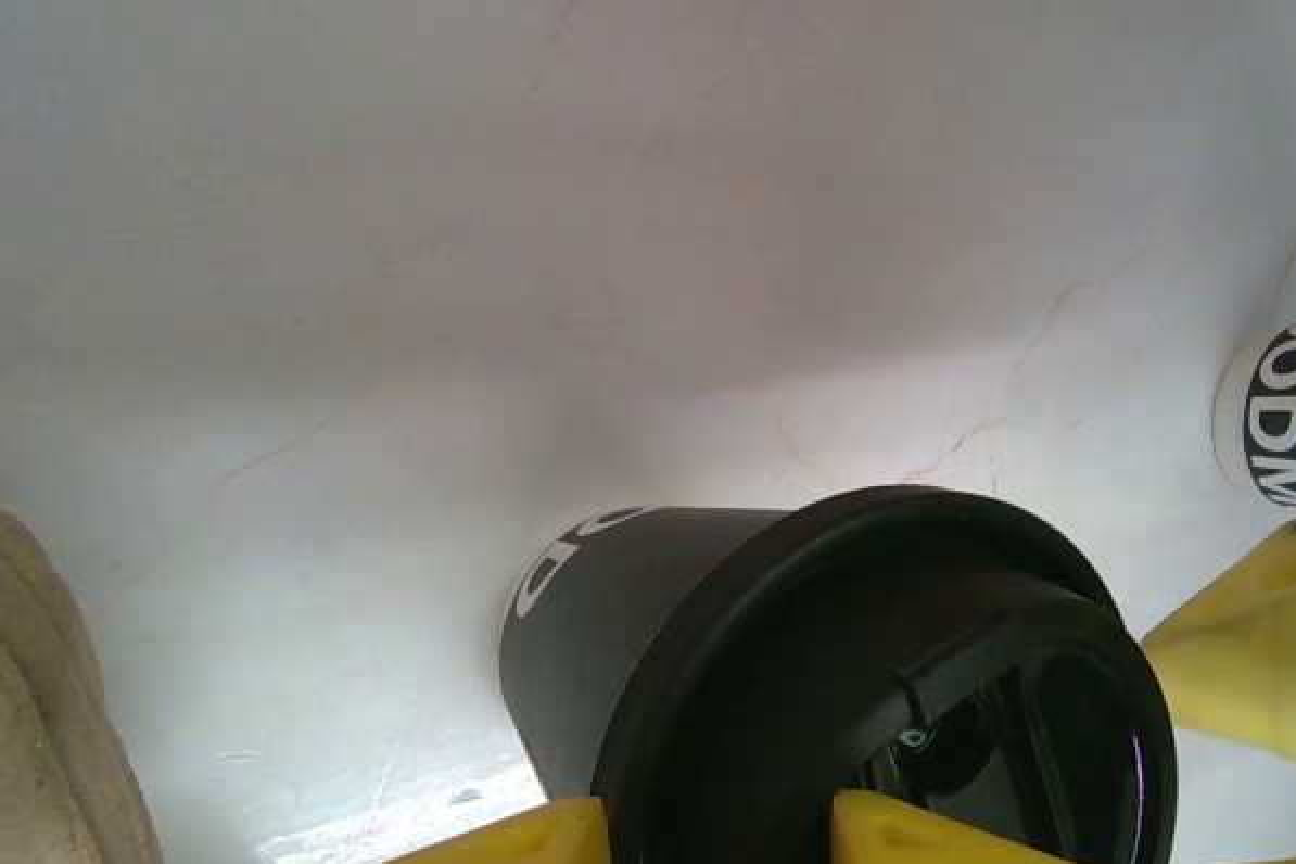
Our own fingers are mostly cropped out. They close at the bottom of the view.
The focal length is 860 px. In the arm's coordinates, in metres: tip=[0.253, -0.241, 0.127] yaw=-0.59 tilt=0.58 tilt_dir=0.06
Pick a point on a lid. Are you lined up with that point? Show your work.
Lid: pixel (869, 654)
Spot straight below the gripper: (710, 837)
Error right in the picture ≈ 0.017 m
Error up in the picture ≈ 0.020 m
Picture right, in the arm's axes = (cos(yaw), sin(yaw)) = (cos(-0.59), sin(-0.59)) = (0.831, -0.556)
Picture up, in the arm's axes = (-sin(yaw), cos(yaw)) = (0.556, 0.831)
Move = error right * picture right + error up * picture up = 0.017 * (0.831, -0.556) + 0.020 * (0.556, 0.831) = (0.025, 0.007) m
New position = tip + move = (0.253, -0.241) + (0.025, 0.007) = (0.278, -0.234) m
Distance to move = sqrt(0.025^2 + 0.007^2) = 0.026 m
Lined up (within 0.02 m)? 0.026 >= 0.02, so no
